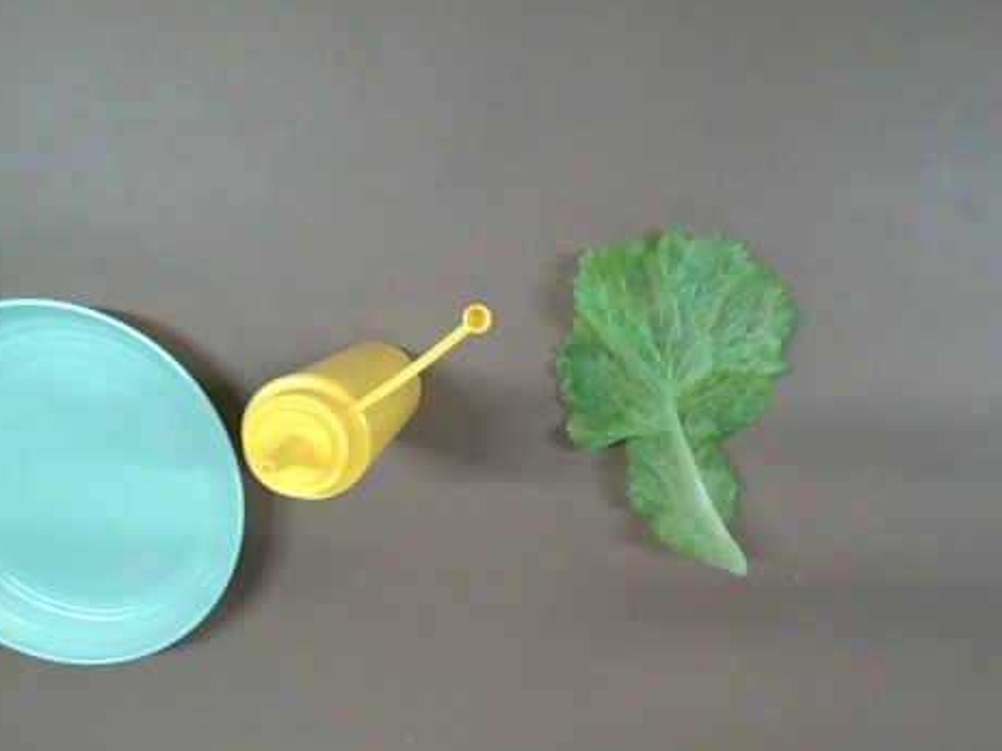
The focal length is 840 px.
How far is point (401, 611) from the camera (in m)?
0.472
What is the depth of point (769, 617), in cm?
46.2
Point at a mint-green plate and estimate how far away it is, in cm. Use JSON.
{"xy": [57, 479], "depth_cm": 45.4}
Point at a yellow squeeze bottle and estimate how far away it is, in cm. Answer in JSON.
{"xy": [317, 425], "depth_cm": 29.3}
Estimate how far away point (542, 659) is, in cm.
47.5
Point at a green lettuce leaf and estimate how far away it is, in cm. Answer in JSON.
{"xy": [667, 360], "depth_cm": 41.0}
